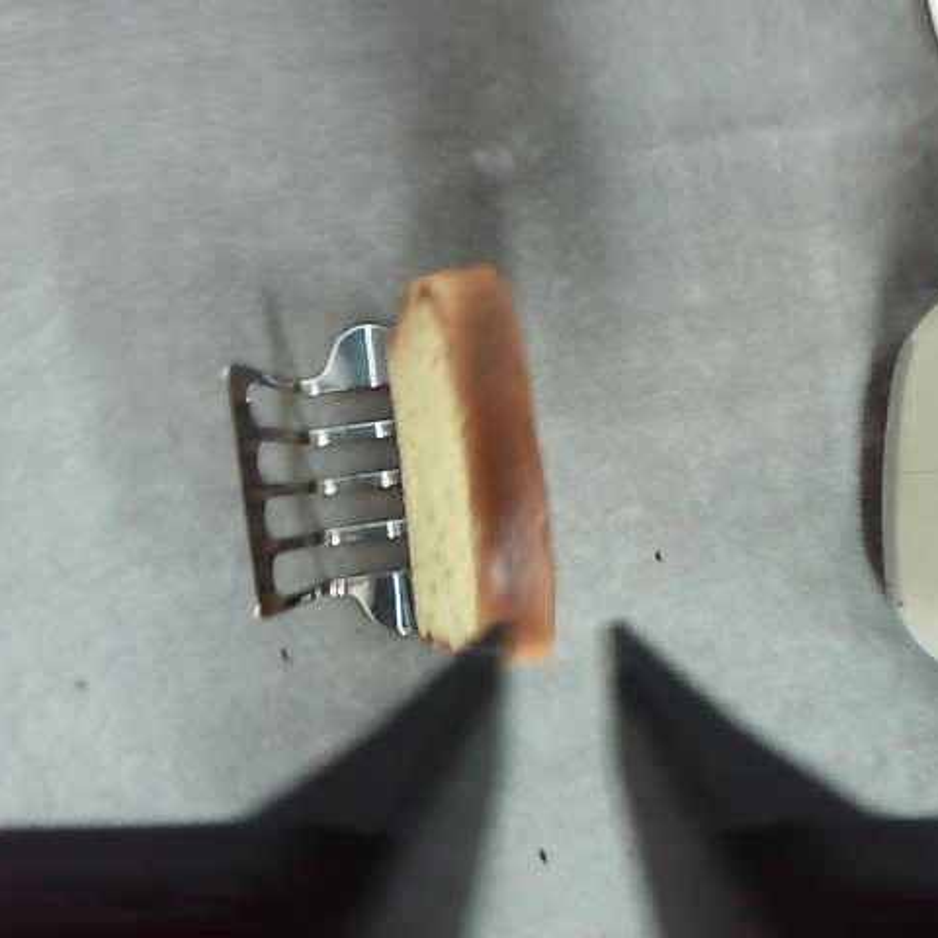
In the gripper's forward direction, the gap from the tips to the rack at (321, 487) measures 20.2 centimeters.
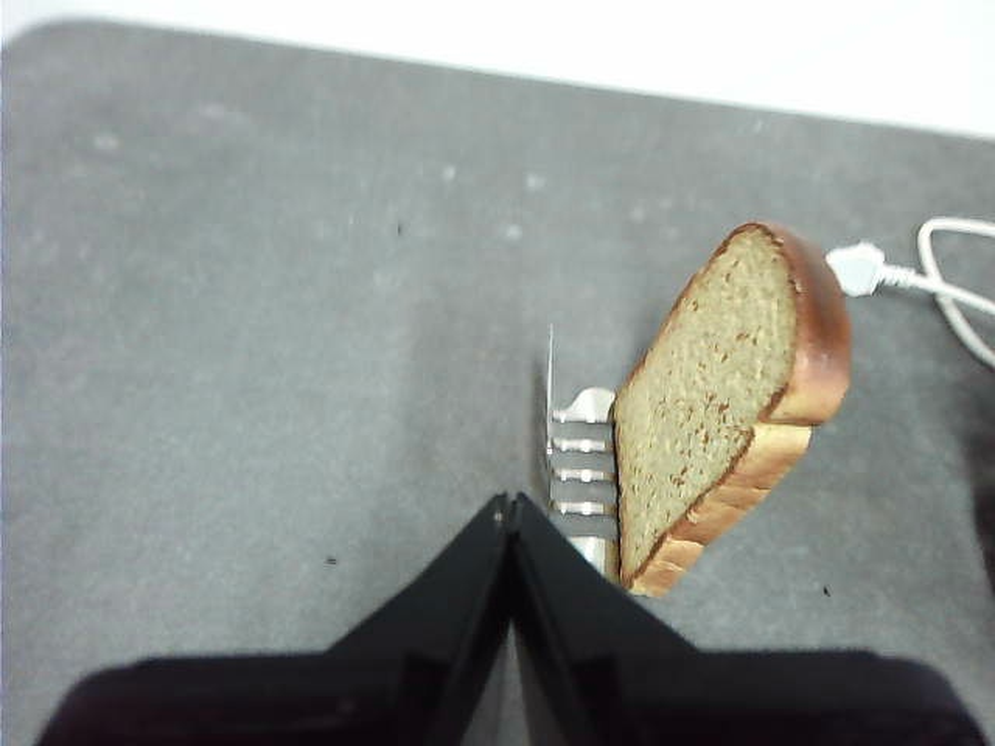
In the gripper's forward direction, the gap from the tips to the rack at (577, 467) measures 19.5 centimeters.
